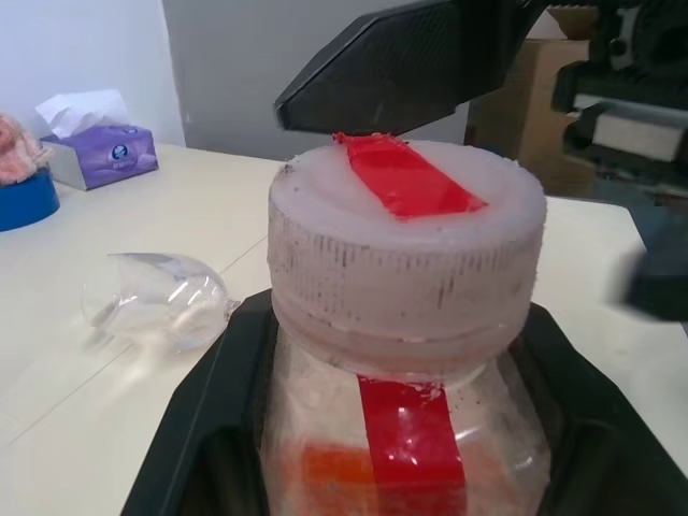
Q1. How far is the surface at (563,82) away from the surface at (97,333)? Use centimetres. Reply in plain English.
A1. From the surface at (563,82) to the surface at (97,333) it is 33.9 centimetres.

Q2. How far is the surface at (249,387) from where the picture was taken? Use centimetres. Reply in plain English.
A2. The surface at (249,387) is at a depth of 6.1 centimetres.

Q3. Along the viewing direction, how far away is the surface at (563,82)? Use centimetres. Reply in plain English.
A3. The depth of the surface at (563,82) is 11.1 centimetres.

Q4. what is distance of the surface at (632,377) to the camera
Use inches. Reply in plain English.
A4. The camera is separated from the surface at (632,377) by 11.0 inches.

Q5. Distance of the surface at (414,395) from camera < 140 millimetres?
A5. yes

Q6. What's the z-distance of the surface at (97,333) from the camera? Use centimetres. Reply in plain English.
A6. Seen from the camera, the surface at (97,333) lies at a depth of 32.0 centimetres.

